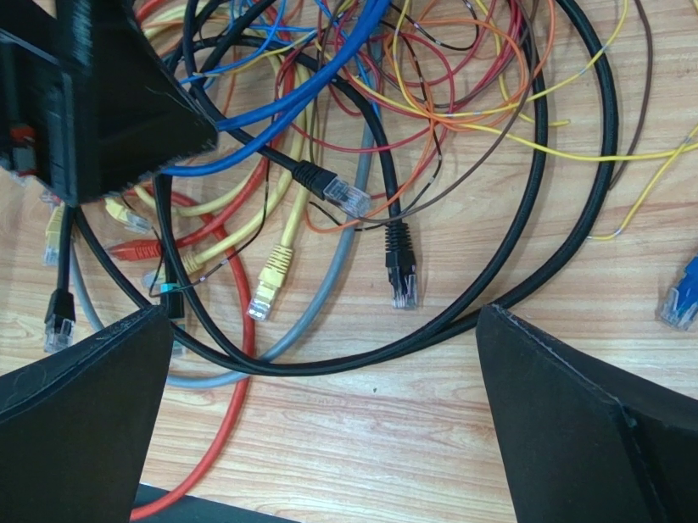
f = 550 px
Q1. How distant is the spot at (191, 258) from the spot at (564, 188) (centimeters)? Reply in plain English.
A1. Taking depth into account, the spot at (564, 188) and the spot at (191, 258) are 20.7 cm apart.

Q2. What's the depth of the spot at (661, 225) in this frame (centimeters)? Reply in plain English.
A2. The picture puts the spot at (661, 225) at a depth of 24.6 cm.

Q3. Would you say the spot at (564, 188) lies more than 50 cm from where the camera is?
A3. no

